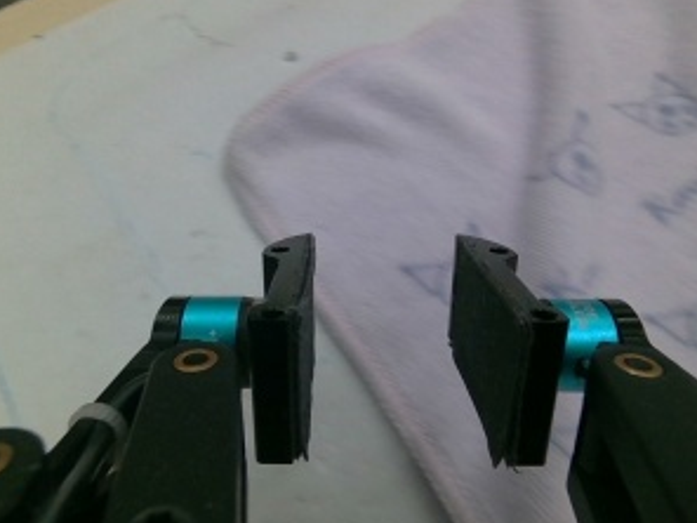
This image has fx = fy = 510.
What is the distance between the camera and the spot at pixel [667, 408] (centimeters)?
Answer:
6cm.
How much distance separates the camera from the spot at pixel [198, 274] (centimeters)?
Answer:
16cm.
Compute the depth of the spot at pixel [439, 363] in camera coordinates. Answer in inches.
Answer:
6in.
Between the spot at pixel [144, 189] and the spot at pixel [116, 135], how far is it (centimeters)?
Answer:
3cm.
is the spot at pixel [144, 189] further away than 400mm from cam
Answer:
No.
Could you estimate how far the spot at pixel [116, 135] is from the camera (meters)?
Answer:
0.19m.
